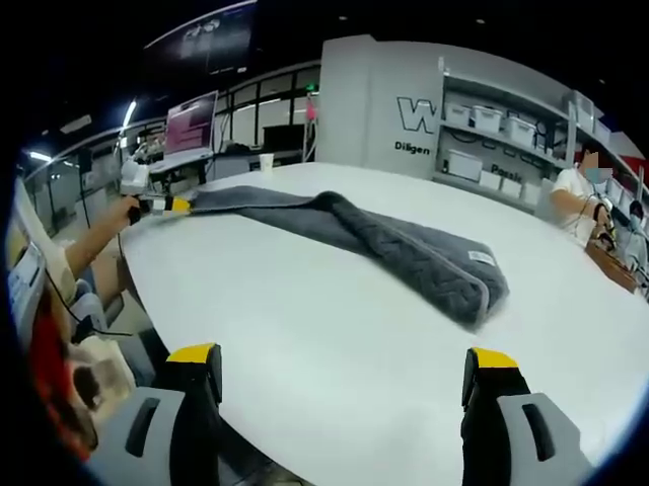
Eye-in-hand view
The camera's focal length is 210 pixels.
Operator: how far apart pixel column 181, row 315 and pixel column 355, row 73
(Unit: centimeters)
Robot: About 317.1 centimeters, straight-line.
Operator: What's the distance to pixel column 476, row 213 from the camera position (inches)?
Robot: Estimated at 23.5 inches.
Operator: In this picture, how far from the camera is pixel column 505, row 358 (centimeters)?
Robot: Somewhere near 7.0 centimeters.
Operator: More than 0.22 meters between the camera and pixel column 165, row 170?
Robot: Yes
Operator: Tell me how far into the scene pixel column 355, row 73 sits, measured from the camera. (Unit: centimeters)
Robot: Roughly 213.0 centimeters from the viewpoint.
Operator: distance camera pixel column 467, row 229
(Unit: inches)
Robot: Pixel column 467, row 229 sits about 17.8 inches away.
